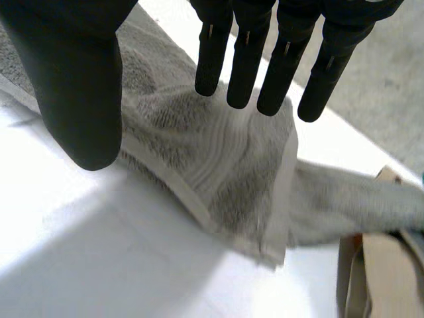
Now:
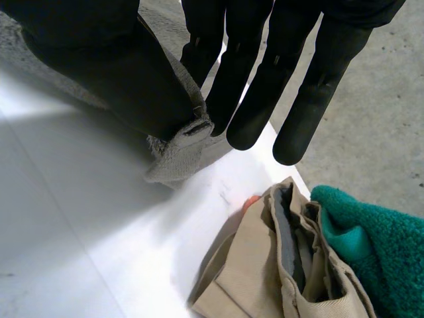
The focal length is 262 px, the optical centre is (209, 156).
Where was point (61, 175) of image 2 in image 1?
[186, 255]
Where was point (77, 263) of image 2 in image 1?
out of view
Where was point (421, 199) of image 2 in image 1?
out of view
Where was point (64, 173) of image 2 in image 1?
[187, 253]
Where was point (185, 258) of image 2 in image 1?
[319, 297]
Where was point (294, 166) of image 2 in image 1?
[378, 148]
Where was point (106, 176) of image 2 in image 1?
[220, 240]
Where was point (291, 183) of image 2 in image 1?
[396, 178]
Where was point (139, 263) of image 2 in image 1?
out of view
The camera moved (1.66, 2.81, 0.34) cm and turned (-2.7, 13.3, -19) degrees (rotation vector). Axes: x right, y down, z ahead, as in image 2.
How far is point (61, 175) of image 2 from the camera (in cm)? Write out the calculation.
In image 1: (186, 255)
Lens distortion: small
With the camera's turn undone = (186, 255) rotated by (2.7, -13.3, 19) degrees = (93, 223)
Shift in y = 223 - 175 = 48 px
Pixels from centre = 223 - 156 = 67 px
Depth = (focal length * move down - pixels from centre * move ahead) / shift = (262 * 2.81 - 67 * 0.34) / 48 = (736.22 - 22.78) / 48 = 713.44 / 48 = 14.9 cm
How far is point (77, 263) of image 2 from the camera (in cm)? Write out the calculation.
In image 1: out of view, so can't triangulate
Estimated depth ≈ 13.1 cm
